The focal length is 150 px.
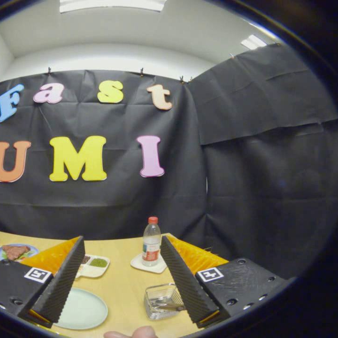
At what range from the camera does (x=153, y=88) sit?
45.80 inches

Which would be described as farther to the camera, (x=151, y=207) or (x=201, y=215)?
(x=201, y=215)

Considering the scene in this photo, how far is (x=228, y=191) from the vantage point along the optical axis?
3.130ft

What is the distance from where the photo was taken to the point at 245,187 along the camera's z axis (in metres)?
0.848

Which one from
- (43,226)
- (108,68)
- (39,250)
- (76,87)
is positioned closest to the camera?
(39,250)

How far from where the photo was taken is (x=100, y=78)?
0.953m

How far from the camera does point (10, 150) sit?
21.25 inches

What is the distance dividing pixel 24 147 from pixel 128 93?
35.40 inches

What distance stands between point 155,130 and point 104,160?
1.498ft

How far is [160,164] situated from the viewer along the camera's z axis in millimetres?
1034

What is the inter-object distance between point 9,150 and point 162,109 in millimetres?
1192

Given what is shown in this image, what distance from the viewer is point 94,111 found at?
881mm

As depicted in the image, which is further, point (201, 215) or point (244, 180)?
point (201, 215)

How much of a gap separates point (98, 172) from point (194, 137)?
77.0 cm

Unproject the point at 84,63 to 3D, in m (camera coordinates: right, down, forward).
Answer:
(-0.672, -1.167, 0.906)

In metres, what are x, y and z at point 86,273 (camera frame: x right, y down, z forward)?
(-0.234, 0.402, 0.325)

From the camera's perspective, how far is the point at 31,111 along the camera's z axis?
63.5 cm
